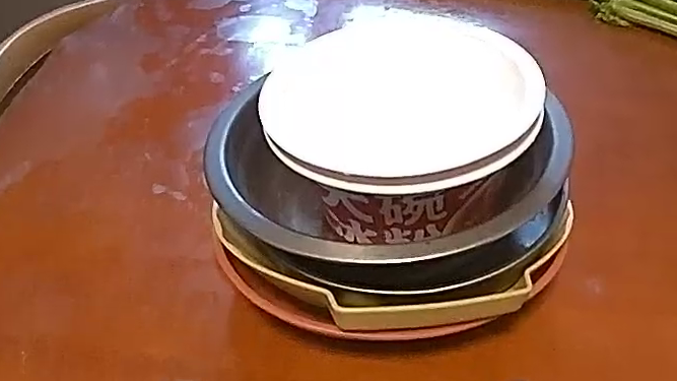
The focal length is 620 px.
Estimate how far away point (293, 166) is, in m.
0.21
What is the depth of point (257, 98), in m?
0.27
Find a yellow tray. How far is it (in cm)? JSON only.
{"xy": [353, 312], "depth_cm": 20.9}
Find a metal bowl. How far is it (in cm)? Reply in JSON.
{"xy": [263, 197], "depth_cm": 22.3}
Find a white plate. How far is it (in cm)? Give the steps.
Location: (393, 96)
Opposite edges: (259, 96), (545, 96)
Span in pixels = 545 − 259 = 286 px
Physical span ≈ 10.7 cm
Depth = focal length × physical span ÷ span in pixels = 620 × 10.7 ÷ 286 = 23.2 cm
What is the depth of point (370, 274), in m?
0.21
